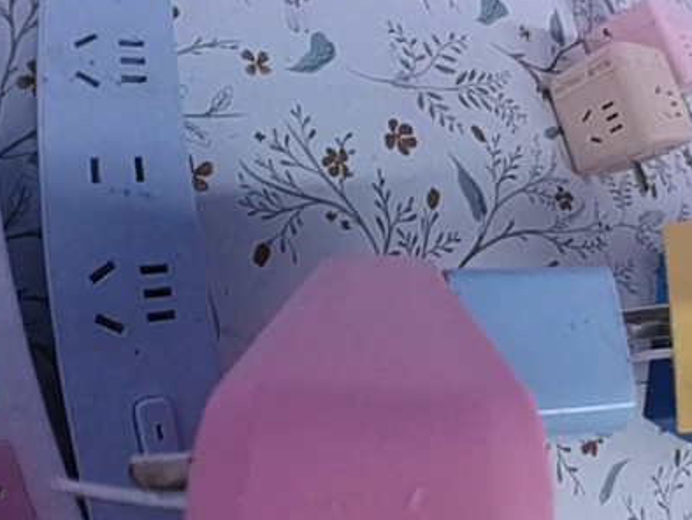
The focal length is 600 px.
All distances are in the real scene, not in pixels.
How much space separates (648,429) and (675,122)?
0.166 m

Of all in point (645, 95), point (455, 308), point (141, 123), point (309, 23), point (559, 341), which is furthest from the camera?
point (645, 95)

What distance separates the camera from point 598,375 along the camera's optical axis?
0.123 m

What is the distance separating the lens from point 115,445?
13.8cm

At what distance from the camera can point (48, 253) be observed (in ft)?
0.461

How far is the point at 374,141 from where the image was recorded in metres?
0.241

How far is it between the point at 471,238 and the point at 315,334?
0.191 metres

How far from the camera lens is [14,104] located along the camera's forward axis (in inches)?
6.63

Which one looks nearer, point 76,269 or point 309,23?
point 76,269

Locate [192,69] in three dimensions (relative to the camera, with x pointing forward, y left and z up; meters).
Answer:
(0.205, 0.056, 0.068)

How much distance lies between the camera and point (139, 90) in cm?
16.4

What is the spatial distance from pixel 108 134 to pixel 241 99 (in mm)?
68

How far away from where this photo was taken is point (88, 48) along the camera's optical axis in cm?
15.8

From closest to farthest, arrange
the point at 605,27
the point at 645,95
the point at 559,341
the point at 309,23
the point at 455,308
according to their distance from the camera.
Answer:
the point at 455,308
the point at 559,341
the point at 309,23
the point at 645,95
the point at 605,27

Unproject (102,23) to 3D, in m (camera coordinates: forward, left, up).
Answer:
(0.162, 0.075, 0.070)

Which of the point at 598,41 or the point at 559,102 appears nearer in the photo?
the point at 559,102

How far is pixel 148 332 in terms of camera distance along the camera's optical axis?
150 millimetres

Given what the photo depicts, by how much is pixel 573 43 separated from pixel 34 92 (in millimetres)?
314

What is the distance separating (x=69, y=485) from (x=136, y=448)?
0.020 metres

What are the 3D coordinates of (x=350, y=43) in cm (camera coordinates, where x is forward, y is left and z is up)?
(24.7, -0.2, 9.4)

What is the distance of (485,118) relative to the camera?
27.9 centimetres

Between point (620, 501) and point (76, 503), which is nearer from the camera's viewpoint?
point (76, 503)

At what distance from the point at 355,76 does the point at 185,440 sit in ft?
0.536
